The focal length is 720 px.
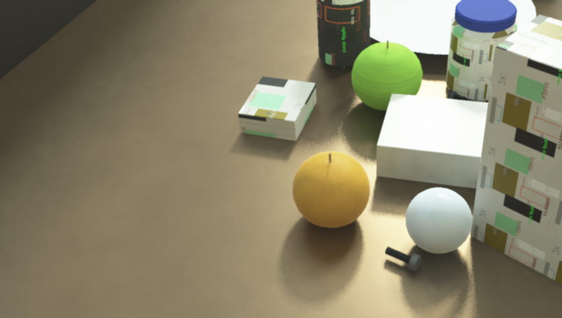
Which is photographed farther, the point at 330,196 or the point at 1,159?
the point at 1,159

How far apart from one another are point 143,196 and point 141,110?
0.552ft

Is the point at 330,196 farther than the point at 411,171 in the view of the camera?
No

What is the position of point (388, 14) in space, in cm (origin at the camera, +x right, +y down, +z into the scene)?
(15.8, -21.1, 105.5)

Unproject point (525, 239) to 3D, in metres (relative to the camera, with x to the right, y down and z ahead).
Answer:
(0.221, 0.073, 0.650)

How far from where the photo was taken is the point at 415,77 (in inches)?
32.81

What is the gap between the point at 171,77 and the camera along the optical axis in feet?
3.178

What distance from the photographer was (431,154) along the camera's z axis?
741 millimetres

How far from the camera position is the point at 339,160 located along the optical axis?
0.694 meters

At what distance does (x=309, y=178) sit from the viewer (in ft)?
2.254

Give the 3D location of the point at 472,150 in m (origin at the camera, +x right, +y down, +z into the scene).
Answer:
(0.196, -0.008, 0.736)

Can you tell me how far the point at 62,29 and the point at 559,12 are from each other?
737 mm

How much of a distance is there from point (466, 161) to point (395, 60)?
0.157m

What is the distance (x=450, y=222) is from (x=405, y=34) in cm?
43.0

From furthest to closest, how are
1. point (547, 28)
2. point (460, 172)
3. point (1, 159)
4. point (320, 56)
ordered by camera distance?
1. point (320, 56)
2. point (1, 159)
3. point (460, 172)
4. point (547, 28)

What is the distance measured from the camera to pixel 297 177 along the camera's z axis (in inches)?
27.59

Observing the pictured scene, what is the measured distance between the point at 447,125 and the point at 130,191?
35.1 cm

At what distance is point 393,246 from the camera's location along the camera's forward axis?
69.7 cm

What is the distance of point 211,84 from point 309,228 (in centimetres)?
30.3

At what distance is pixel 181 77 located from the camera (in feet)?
3.168

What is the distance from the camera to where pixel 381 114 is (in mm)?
869

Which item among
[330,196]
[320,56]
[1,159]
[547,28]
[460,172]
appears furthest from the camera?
[320,56]
